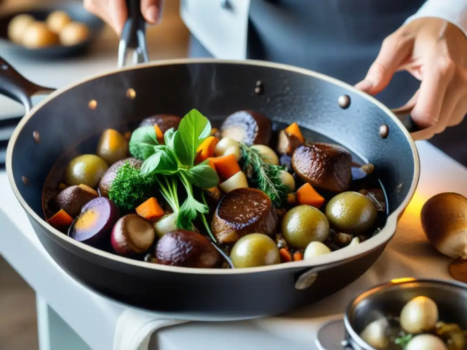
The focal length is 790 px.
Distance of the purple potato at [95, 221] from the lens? ~62.5 cm
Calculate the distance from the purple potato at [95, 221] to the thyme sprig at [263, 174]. ~15.3 cm
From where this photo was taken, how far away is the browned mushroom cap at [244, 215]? ~63.3 cm
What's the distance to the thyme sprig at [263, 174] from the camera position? ~68.5 cm
